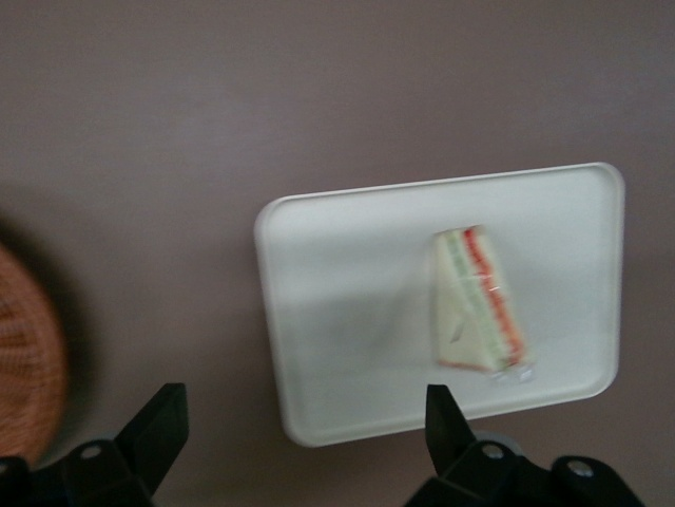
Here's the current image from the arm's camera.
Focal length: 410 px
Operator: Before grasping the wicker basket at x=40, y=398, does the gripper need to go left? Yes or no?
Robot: yes
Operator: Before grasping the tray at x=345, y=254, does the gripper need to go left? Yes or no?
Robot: no
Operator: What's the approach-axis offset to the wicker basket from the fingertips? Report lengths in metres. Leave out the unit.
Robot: 0.168
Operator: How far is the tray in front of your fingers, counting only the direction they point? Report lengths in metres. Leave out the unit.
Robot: 0.252
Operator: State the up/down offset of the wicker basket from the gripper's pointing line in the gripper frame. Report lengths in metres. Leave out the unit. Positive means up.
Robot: -0.094
